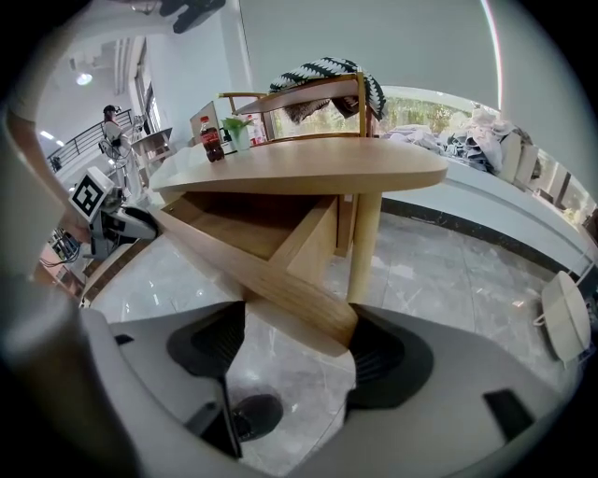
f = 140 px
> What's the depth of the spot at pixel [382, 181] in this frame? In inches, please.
3.6 in.
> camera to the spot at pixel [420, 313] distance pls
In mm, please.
364 mm.
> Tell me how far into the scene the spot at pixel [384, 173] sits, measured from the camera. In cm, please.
8.9 cm.
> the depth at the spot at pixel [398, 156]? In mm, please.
140 mm.
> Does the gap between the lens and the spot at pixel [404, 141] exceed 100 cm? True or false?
False.
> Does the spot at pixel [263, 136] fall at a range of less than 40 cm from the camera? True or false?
False.
